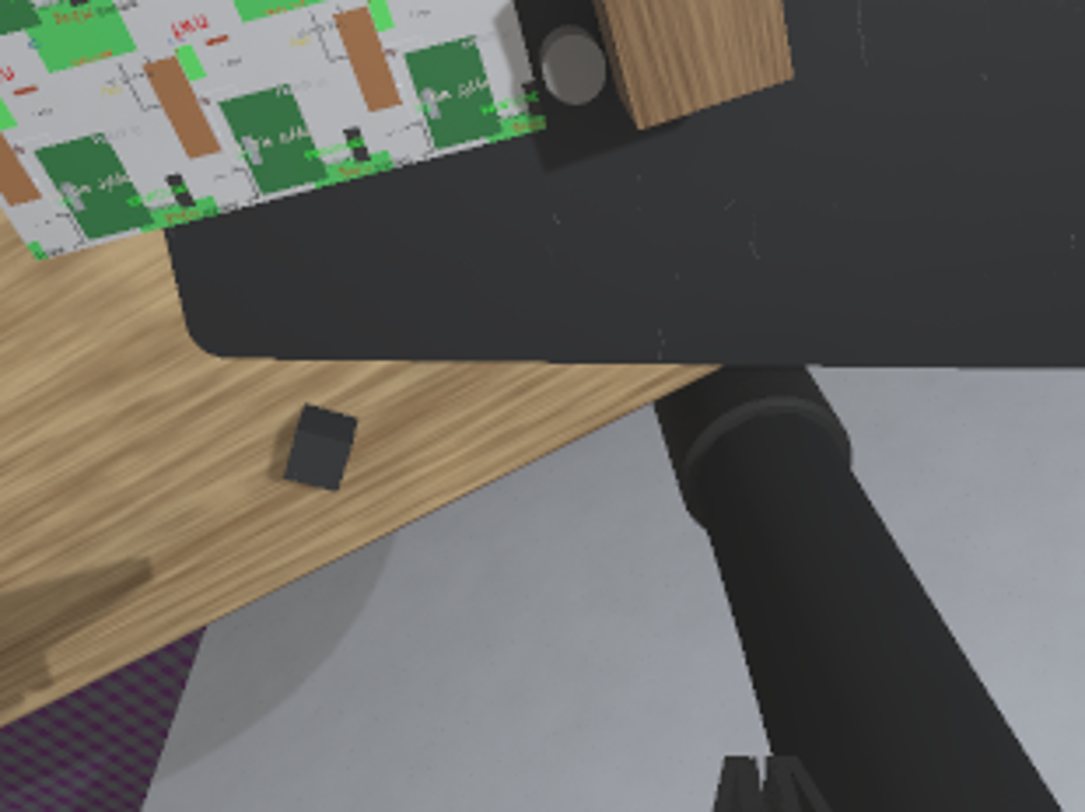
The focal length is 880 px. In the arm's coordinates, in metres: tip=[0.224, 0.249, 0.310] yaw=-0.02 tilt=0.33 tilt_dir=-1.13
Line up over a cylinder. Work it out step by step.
Cylinder: at (572, 64)
Where the gripper would land: (562, 126)
Offset right in the picture ~ 0.004 m
Offset up in the picture ~ 0.026 m
Picture right, in the arm's axes = (cos(yaw), sin(yaw)) = (cos(-0.02), sin(-0.02)) = (1.000, -0.020)
Picture up, in the arm's axes = (-sin(yaw), cos(yaw)) = (0.020, 1.000)
Move = offset right * picture right + offset up * picture up = 0.004 * (1.000, -0.020) + 0.026 * (0.020, 1.000) = (0.005, 0.026) m
Goal = tip + move = (0.224, 0.249) + (0.005, 0.026) = (0.229, 0.275) m
Length of the move = sqrt(0.005**2 + 0.026**2) = 0.026 m
Lined up before the move (within 0.02 m)? 0.026 >= 0.02, so no
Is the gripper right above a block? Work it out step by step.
Block: at (687, 1)
Where the gripper would land: (562, 126)
Offset right in the picture ~ 0.040 m
Offset up in the picture ~ 0.048 m
Picture right, in the arm's axes = (cos(yaw), sin(yaw)) = (cos(-0.02), sin(-0.02)) = (1.000, -0.020)
Picture up, in the arm's axes = (-sin(yaw), cos(yaw)) = (0.020, 1.000)
Move = offset right * picture right + offset up * picture up = 0.040 * (1.000, -0.020) + 0.048 * (0.020, 1.000) = (0.041, 0.047) m
Goal = tip + move = (0.224, 0.249) + (0.041, 0.047) = (0.265, 0.296) m
Length of the move = sqrt(0.041**2 + 0.047**2) = 0.062 m
Lined up (within 0.02 m)? 0.062 >= 0.02, so no
